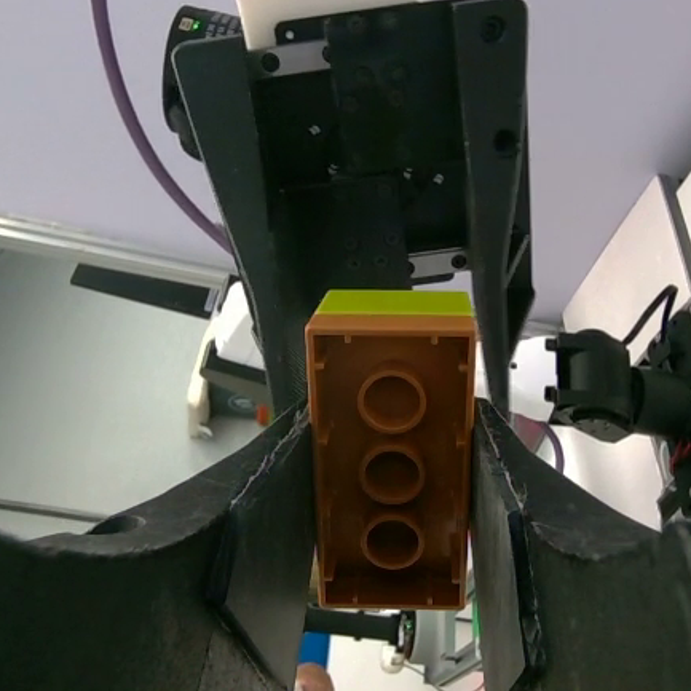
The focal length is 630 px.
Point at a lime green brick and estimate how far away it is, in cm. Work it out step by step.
Pixel: (340, 302)
Edges: (323, 302), (470, 304)
Size in pixels = √((470 − 323)² + (304 − 302)²) = 147 px
Real size ≈ 3.1 cm
Distance from the camera = focal length × real size ÷ size in pixels = 630 × 3.1 ÷ 147 = 13.3 cm
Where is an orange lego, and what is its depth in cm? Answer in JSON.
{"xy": [391, 353], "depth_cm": 12.1}
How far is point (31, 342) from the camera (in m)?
2.793
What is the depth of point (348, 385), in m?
0.122
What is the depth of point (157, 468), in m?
2.632
